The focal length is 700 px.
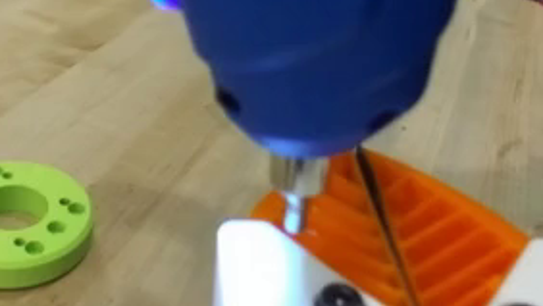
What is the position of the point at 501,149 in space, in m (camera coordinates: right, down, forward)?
(0.174, -0.003, 0.564)

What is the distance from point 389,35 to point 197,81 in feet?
1.504

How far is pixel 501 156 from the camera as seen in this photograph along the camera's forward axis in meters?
0.553

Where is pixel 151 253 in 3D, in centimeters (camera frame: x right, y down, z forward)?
(-6.8, 5.7, 39.2)

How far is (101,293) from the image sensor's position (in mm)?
361

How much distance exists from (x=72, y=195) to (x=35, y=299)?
6.4cm

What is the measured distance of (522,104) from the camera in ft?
2.078

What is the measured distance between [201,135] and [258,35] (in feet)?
1.305

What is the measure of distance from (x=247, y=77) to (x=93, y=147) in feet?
1.214

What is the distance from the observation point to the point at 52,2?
0.625 m

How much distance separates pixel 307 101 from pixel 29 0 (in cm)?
57.2

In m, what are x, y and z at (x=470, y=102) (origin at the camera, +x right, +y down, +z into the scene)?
(0.167, -0.043, 0.618)

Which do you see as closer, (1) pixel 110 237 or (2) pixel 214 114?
(1) pixel 110 237

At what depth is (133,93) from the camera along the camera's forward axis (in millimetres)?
525

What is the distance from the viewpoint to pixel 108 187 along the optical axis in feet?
1.408

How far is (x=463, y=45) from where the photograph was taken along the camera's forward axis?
2.350 ft

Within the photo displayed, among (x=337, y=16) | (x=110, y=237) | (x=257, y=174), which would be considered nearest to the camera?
(x=337, y=16)

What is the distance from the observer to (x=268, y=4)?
9.8 cm

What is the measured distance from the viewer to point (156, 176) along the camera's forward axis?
0.450 metres

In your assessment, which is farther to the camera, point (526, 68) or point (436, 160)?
point (526, 68)

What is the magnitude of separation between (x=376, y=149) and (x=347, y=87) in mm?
421

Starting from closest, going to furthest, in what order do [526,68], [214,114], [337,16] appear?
[337,16] < [214,114] < [526,68]

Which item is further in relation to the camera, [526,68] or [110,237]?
[526,68]
